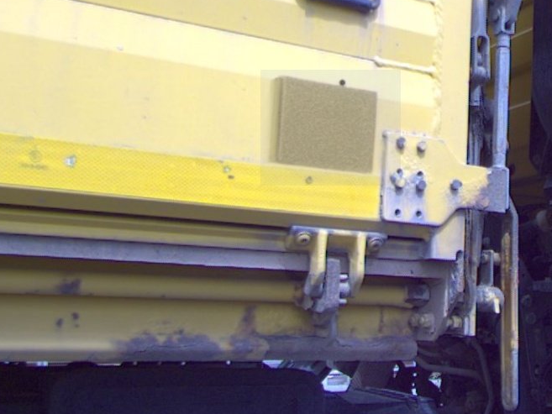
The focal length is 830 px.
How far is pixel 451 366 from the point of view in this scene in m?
2.55

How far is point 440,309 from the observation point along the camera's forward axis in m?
2.60

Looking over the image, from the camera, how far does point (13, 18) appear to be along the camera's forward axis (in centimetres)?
136

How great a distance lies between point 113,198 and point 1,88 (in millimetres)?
222

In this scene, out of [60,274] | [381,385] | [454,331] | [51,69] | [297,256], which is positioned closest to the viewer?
[60,274]

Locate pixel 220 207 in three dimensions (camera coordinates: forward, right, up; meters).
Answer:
(1.46, -0.09, 0.00)

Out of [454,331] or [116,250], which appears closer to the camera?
[116,250]

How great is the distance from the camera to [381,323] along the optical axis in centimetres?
297

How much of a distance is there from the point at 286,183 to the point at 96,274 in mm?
513

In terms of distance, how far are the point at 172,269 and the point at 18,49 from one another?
407 mm

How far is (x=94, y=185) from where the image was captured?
54.8 inches

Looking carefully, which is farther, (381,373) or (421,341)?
(381,373)

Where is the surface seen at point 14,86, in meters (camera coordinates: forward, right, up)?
(1.37, -0.39, 0.17)

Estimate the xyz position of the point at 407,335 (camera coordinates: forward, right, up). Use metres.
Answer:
(2.78, 0.45, -0.42)

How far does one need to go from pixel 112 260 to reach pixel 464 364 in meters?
1.67

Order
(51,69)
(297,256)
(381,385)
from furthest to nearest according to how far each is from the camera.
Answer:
(381,385) > (51,69) > (297,256)

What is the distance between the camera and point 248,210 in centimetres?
147

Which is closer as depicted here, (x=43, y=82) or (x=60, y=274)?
(x=60, y=274)

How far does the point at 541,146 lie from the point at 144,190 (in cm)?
95

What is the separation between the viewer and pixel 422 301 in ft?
8.81

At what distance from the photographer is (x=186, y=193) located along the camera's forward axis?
1.45 meters

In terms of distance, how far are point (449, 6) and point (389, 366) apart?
207cm

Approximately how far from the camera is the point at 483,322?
7.61ft
